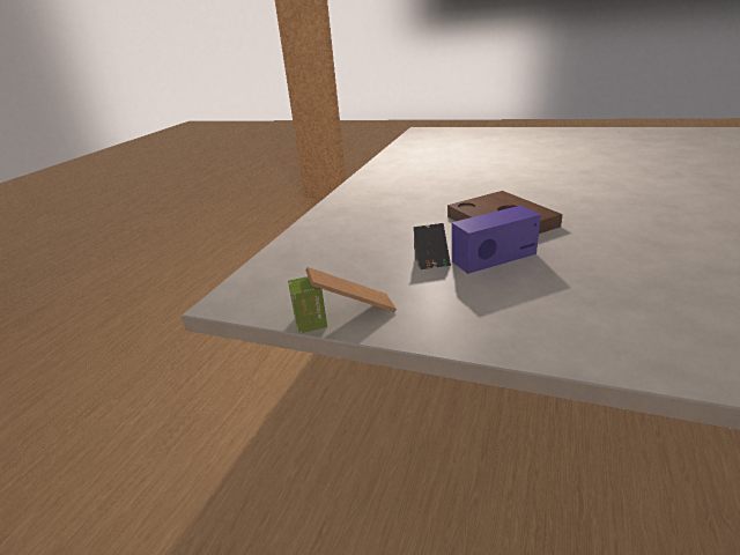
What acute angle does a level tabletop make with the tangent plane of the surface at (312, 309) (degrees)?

Approx. 90°.

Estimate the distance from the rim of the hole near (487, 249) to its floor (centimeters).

Approx. 2.3 cm.

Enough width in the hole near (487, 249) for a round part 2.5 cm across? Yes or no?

Yes.

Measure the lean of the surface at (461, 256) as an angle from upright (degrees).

Approx. 0°.

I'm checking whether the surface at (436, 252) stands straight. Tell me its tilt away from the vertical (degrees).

Approx. 37°.

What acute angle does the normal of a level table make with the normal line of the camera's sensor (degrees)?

Approx. 61°.

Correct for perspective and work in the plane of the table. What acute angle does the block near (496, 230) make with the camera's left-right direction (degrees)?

Approx. 23°.

